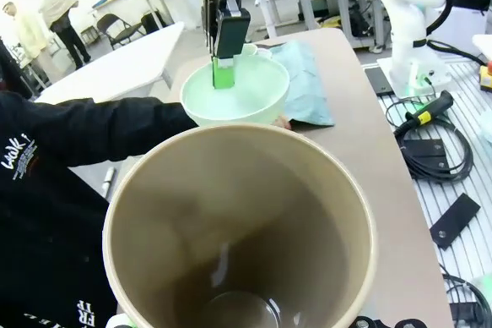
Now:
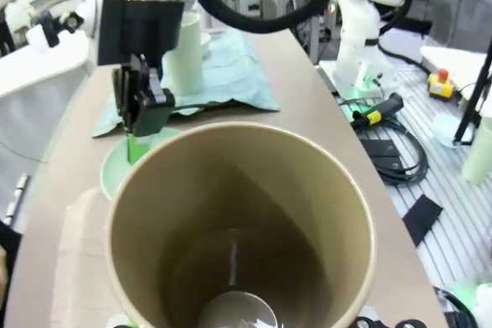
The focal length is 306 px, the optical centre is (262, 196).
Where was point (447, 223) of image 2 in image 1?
[484, 220]
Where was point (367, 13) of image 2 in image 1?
[413, 16]
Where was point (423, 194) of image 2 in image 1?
[464, 193]
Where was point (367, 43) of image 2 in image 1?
[415, 45]
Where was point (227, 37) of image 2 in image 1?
[288, 49]
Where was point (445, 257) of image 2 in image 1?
[477, 252]
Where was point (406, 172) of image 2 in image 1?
[451, 172]
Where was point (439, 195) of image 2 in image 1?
[480, 193]
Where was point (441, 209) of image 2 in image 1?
[479, 206]
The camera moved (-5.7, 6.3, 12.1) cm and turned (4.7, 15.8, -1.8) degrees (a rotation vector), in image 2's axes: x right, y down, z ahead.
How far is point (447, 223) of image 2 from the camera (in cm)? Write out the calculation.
Match in image 1: (484, 220)
Lens distortion: too large to triangulate
Depth ≈ 56.6 cm
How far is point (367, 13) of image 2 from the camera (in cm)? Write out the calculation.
Match in image 1: (413, 16)
Lens distortion: too large to triangulate
Depth ≈ 70.5 cm
